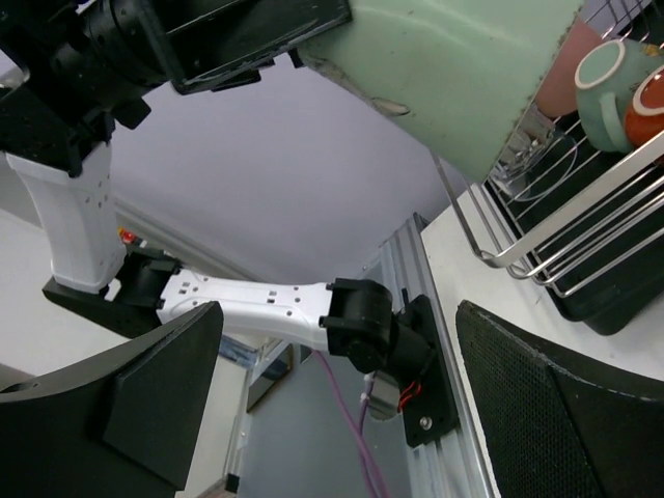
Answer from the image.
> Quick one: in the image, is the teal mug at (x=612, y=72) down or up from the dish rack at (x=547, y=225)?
Up.
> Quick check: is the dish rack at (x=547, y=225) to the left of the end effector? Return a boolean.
False
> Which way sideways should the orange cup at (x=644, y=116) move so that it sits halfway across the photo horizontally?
Left.
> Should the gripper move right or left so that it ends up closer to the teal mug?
Right.
